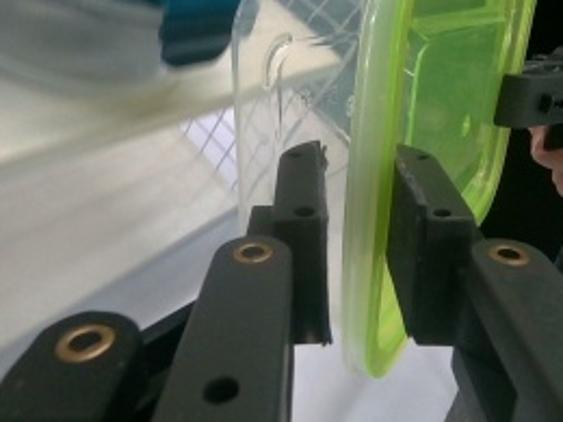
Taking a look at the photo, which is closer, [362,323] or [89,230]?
[362,323]

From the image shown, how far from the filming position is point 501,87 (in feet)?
0.651

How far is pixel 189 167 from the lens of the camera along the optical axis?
0.473 m

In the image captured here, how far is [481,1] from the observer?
18.2 cm

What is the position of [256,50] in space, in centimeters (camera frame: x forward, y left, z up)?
(14.4, 0.7, 4.9)

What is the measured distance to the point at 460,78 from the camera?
0.195 meters

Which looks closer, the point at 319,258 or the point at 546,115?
the point at 319,258

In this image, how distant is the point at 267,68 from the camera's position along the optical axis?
142mm

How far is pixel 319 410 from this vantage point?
0.405 metres

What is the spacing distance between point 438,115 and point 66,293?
28.7 centimetres

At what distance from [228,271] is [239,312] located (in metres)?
0.010

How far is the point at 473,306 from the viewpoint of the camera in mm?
79

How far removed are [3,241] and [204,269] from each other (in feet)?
0.510

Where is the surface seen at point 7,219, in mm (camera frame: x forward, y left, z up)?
(363, 200, -6)

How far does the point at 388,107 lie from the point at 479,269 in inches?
1.61

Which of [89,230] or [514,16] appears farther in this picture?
[89,230]

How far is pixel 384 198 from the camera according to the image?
0.339 ft

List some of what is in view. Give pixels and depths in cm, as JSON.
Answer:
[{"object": "container", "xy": [451, 78], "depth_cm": 19.3}]
